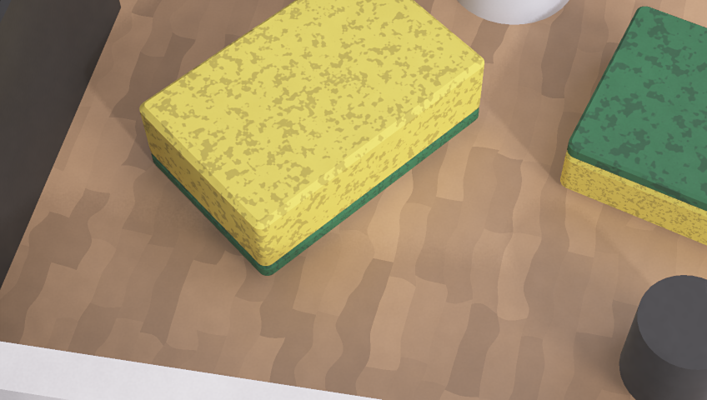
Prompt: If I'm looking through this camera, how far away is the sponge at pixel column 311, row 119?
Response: 17.0 inches

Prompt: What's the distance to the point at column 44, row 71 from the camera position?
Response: 17.3 inches

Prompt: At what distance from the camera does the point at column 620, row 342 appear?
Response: 16.7 inches

